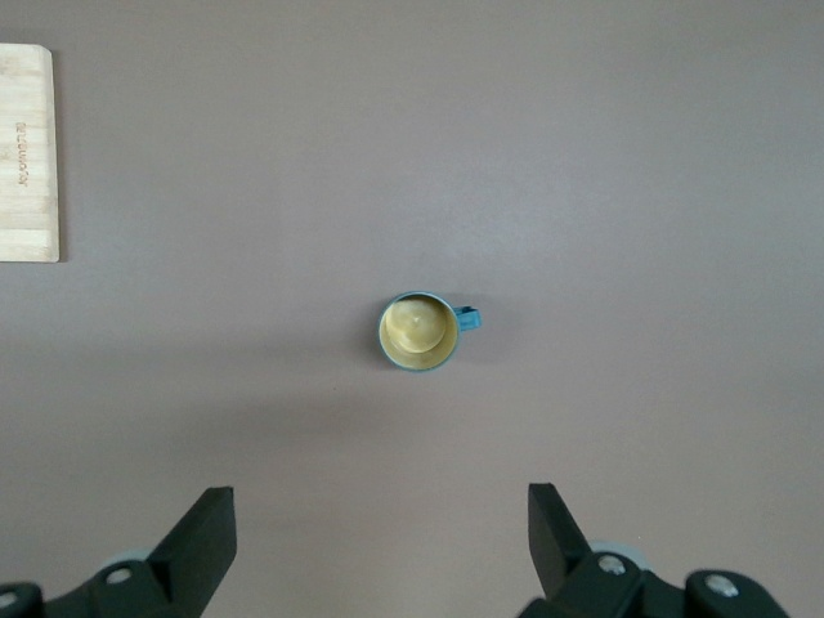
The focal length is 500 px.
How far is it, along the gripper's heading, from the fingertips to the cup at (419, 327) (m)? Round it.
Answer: approximately 0.43 m
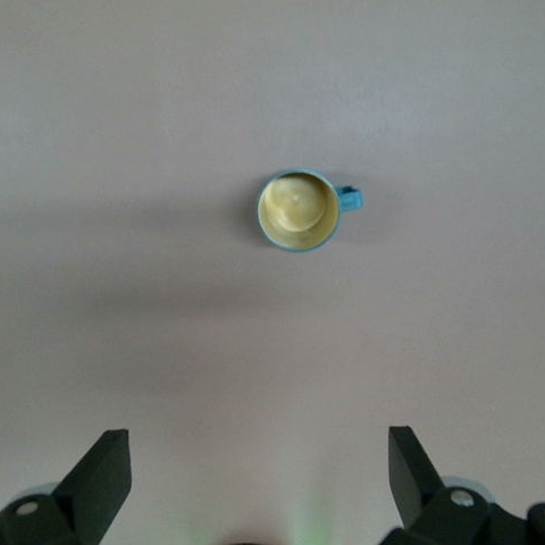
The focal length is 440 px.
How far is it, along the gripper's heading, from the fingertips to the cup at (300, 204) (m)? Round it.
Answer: approximately 0.37 m
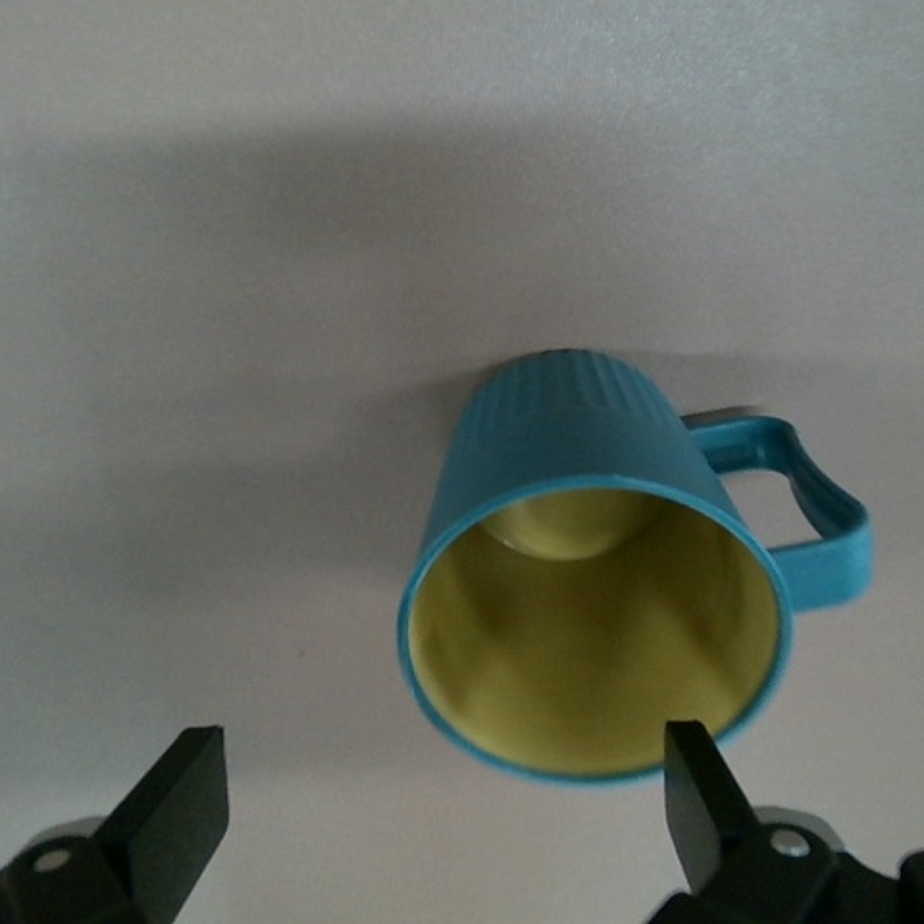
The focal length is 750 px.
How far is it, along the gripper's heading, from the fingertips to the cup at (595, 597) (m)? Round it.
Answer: approximately 0.07 m
